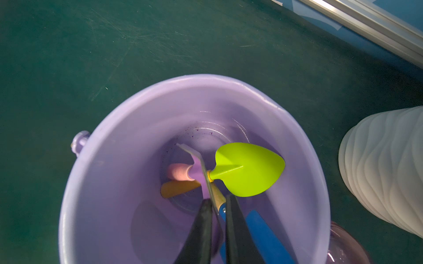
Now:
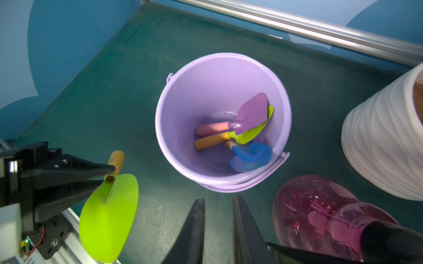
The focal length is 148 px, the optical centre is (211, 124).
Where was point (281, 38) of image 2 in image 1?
[281, 4]
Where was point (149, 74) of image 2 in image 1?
[75, 51]
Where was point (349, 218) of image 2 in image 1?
out of view
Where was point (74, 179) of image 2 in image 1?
out of view
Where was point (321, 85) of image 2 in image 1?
[325, 83]
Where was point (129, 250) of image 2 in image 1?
out of view
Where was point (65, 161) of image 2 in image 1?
moved
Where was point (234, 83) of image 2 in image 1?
[234, 111]
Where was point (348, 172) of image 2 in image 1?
[341, 192]
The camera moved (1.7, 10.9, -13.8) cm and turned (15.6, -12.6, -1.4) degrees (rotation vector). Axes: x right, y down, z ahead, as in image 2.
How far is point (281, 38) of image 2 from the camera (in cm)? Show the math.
Same point in image 1: (281, 4)
Lens distortion: small, but non-square pixels can throw off triangulation
Depth by eye ≈ 49.3 cm
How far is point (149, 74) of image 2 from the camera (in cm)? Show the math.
Same point in image 1: (75, 51)
Lens distortion: small, but non-square pixels can throw off triangulation
Depth by eye ≈ 50.9 cm
